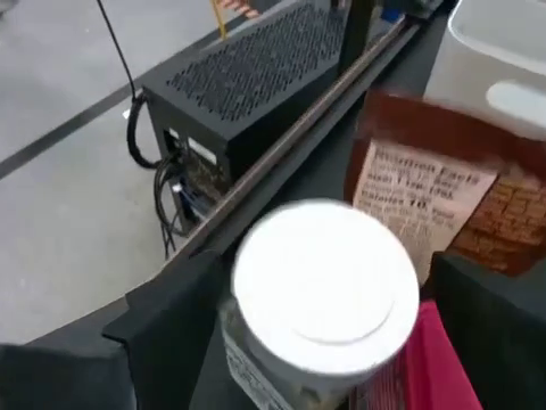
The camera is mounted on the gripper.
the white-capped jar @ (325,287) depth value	9 cm.
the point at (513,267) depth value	13 cm.
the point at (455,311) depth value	9 cm.
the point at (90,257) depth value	113 cm.
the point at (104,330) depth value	6 cm.
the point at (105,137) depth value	144 cm.
